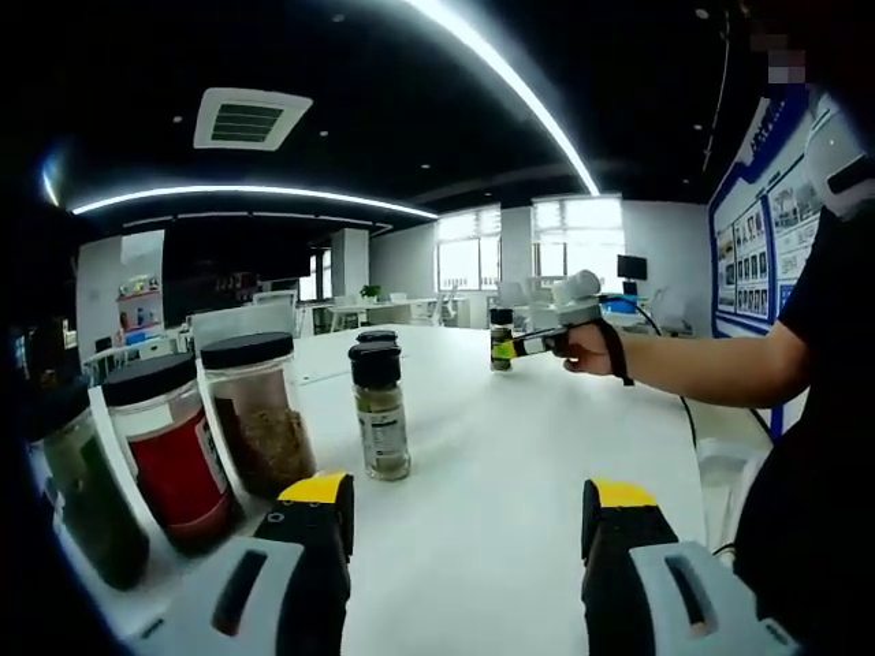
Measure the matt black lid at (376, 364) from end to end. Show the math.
Real span ≈ 3.1 cm
Edge pixels: (374, 342), (378, 385)
Apparent span = √((378 - 374)² + (385 - 342)²) = 43 px
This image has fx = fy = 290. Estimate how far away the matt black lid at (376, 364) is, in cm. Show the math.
Depth = focal length · real span / apparent span = 290 · 3.1 / 43 = 20.9 cm
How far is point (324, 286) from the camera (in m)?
6.218
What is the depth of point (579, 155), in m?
2.552
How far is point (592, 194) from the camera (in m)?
3.771
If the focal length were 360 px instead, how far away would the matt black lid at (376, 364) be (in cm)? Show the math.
Depth = focal length · real span / apparent span = 360 · 3.1 / 43 = 26.0 cm
